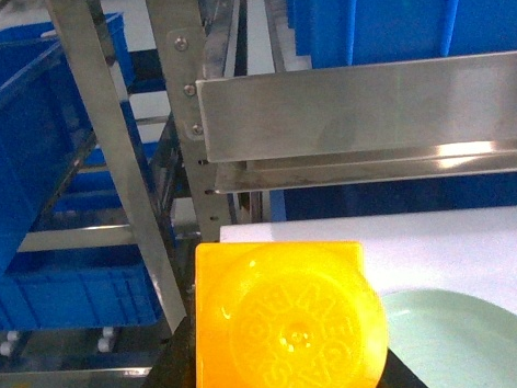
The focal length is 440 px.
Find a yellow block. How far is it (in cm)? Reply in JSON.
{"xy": [293, 324], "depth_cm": 7.2}
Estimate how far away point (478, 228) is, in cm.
42.1
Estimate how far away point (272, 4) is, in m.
0.598
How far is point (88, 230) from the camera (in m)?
0.593
